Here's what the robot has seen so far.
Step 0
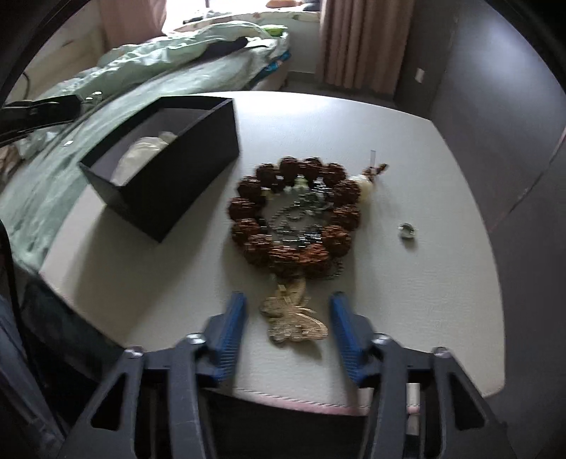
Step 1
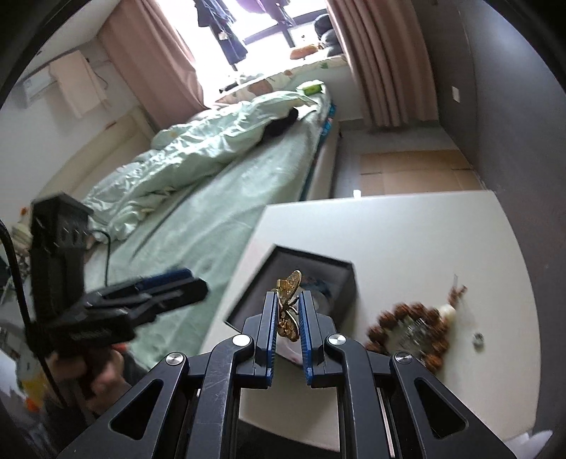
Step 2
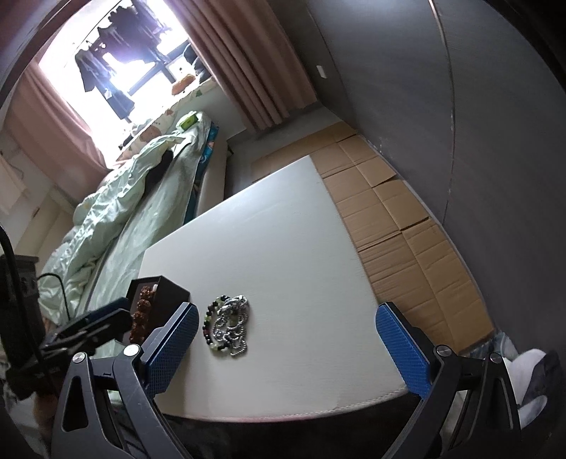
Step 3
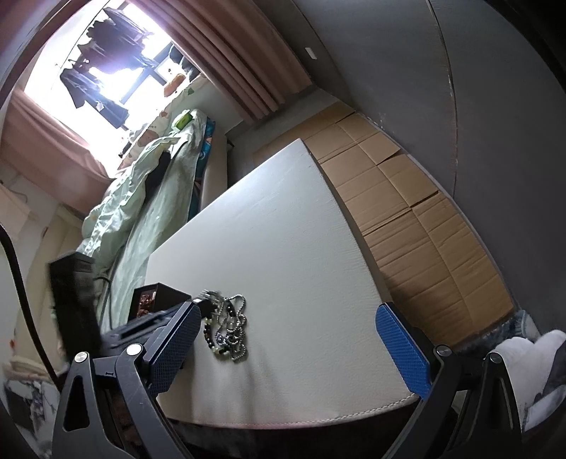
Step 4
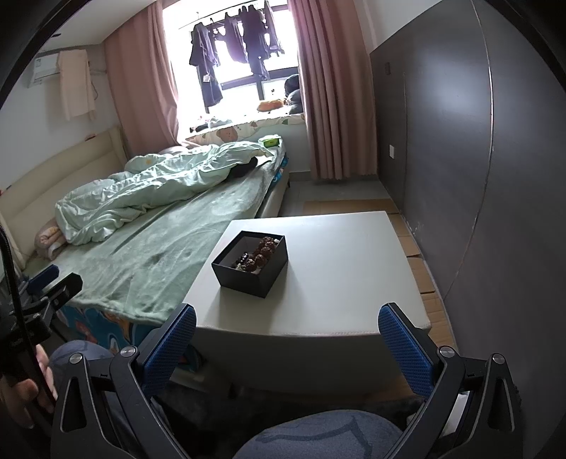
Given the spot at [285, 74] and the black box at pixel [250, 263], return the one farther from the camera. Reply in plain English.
In this photo, of the spot at [285, 74] and the black box at pixel [250, 263], the more distant one is the spot at [285, 74].
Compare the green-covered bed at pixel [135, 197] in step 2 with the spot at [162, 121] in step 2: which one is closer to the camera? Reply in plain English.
Between the spot at [162, 121] in step 2 and the green-covered bed at pixel [135, 197] in step 2, the nearer to the camera turns out to be the green-covered bed at pixel [135, 197] in step 2.
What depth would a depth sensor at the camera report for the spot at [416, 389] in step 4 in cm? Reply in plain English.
The camera is separated from the spot at [416, 389] in step 4 by 6.0 cm.
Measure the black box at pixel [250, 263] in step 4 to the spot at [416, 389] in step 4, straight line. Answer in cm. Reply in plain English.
Going straight from the black box at pixel [250, 263] in step 4 to the spot at [416, 389] in step 4 covers 31.7 cm.
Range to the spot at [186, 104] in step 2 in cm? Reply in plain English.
The spot at [186, 104] in step 2 appears at a camera distance of 132.2 cm.
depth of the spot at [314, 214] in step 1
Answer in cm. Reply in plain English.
Relative to the camera, the spot at [314, 214] in step 1 sits at a depth of 36.8 cm.
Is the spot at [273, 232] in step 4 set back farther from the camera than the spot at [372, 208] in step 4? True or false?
false
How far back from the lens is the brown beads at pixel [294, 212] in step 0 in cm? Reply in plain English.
The range from the camera to the brown beads at pixel [294, 212] in step 0 is 15.4 cm.
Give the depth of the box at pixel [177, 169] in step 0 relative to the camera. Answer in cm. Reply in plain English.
The box at pixel [177, 169] in step 0 has a depth from the camera of 13.0 cm.
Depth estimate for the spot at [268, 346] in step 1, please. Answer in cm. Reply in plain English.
The camera is separated from the spot at [268, 346] in step 1 by 8.4 cm.
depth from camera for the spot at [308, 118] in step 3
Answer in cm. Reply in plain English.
The spot at [308, 118] in step 3 has a depth from the camera of 120.8 cm.
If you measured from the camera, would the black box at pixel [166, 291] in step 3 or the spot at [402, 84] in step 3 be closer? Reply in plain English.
Comparing how far the black box at pixel [166, 291] in step 3 and the spot at [402, 84] in step 3 are from the camera, the nearer is the black box at pixel [166, 291] in step 3.
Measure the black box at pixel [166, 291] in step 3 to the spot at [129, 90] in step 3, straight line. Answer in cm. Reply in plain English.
The real-world distance between the black box at pixel [166, 291] in step 3 and the spot at [129, 90] in step 3 is approximately 284.1 cm.
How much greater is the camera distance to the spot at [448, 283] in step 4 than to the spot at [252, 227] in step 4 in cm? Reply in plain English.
Measured from the camera, the spot at [448, 283] in step 4 sits behind the spot at [252, 227] in step 4 by 11.4 cm.
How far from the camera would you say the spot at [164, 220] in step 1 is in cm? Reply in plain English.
In camera coordinates, the spot at [164, 220] in step 1 has a depth of 62.3 cm.
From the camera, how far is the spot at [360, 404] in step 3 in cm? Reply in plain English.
From where the picture was taken, the spot at [360, 404] in step 3 is about 12.1 cm away.
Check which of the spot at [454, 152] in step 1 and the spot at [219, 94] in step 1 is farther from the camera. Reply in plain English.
Comparing how far the spot at [454, 152] in step 1 and the spot at [219, 94] in step 1 are from the camera, the farther is the spot at [219, 94] in step 1.
